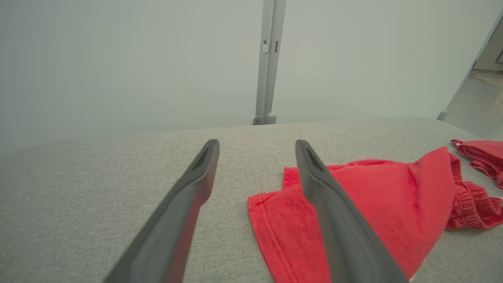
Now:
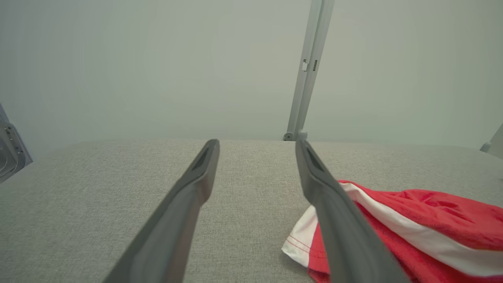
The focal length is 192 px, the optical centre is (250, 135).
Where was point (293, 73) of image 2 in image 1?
[255, 56]
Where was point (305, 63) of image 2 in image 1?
[265, 44]
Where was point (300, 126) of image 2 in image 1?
[268, 110]
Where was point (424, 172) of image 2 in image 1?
[377, 143]
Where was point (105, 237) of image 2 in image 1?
[48, 243]
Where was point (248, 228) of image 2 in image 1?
[199, 216]
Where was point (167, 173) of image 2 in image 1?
[118, 171]
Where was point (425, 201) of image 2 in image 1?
[373, 170]
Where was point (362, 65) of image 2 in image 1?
[323, 44]
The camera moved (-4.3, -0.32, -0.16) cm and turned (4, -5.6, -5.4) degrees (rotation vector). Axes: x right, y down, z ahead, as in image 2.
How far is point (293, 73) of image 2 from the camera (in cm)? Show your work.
Same point in image 1: (255, 56)
Lens distortion: small
With the camera's turn undone = (255, 56) rotated by (-4, 5.6, 5.4) degrees = (280, 72)
Shift in x = 280 − 293 = -13 px
Pixels from centre = 280 − 250 = 30 px
Depth = (focal length × move right − pixels from centre × move ahead) / shift = (192 × (-4.3) − 30 × (-0.16)) / (-13) = (-825.6 − (-4.8)) / (-13) = -820.8 / (-13) = 63.1 cm
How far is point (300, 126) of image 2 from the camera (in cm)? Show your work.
Same point in image 1: (268, 110)
Lens distortion: small
With the camera's turn undone = (268, 110) rotated by (-4, 5.6, 5.4) degrees = (289, 126)
Shift in x = 289 − 300 = -11 px
Pixels from centre = 289 − 250 = 39 px
Depth = (focal length × move right − pixels from centre × move ahead) / shift = (192 × (-4.3) − 39 × (-0.16)) / (-11) = (-825.6 − (-6.24)) / (-11) = -819.36 / (-11) = 74.5 cm
